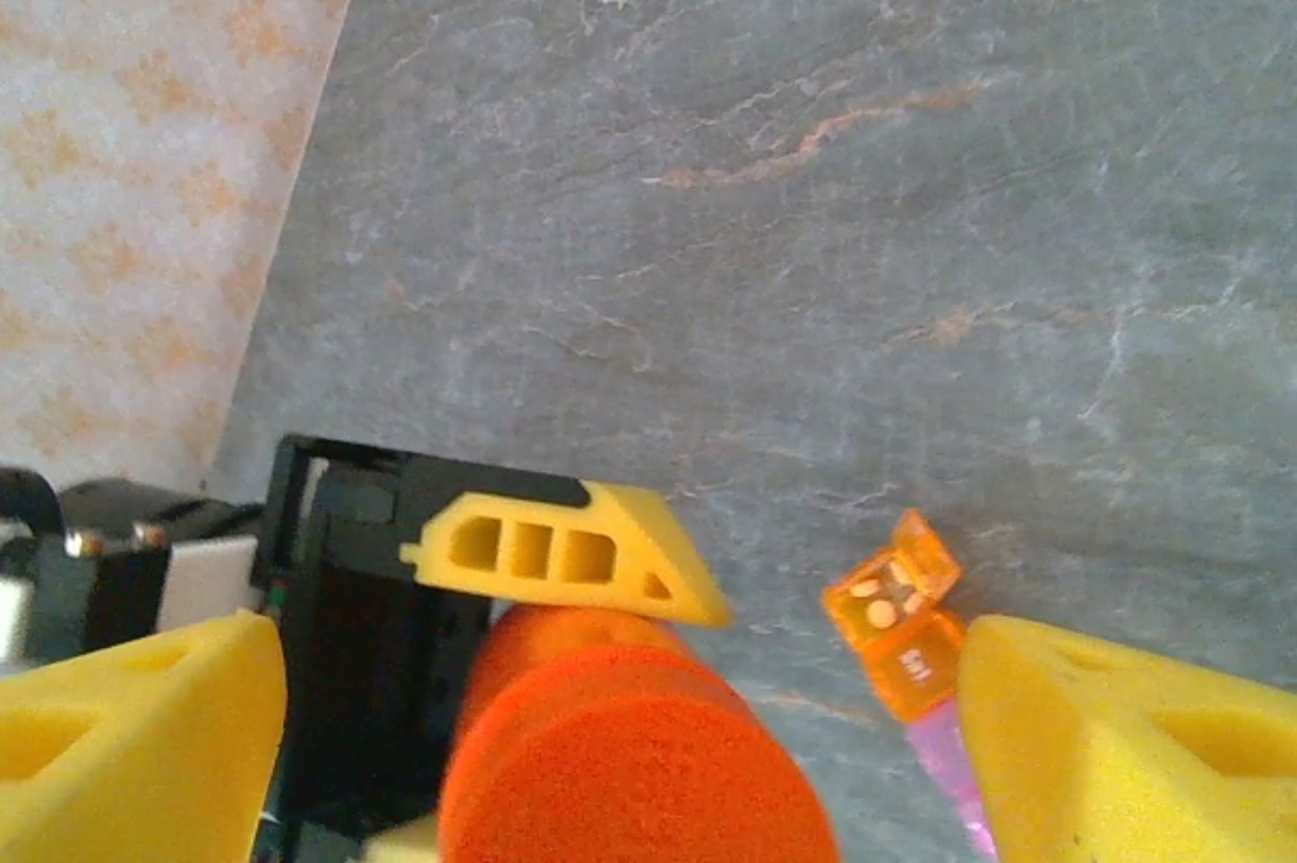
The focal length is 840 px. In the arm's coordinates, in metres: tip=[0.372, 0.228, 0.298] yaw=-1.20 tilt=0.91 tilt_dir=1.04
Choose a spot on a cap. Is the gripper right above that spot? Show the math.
Cap: at (632, 758)
Going straight down, the gripper lands at: (1093, 563)
Error right in the picture ≈ -0.006 m
Error up in the picture ≈ -0.013 m
Picture right, in the arm's axes = (cos(yaw), sin(yaw)) = (cos(-1.20), sin(-1.20)) = (0.362, -0.932)
Picture up, in the arm's axes = (-sin(yaw), cos(yaw)) = (0.932, 0.362)
Move = error right * picture right + error up * picture up = -0.006 * (0.362, -0.932) + (-0.013) * (0.932, 0.362) = (-0.014, 0.001) m
Target = tip + move = (0.372, 0.228) + (-0.014, 0.001) = (0.358, 0.229) m
Length of the move = sqrt((-0.014)^2 + 0.001^2) = 0.014 m
Lined up (within 0.02 m)? 0.014 < 0.02, so yes
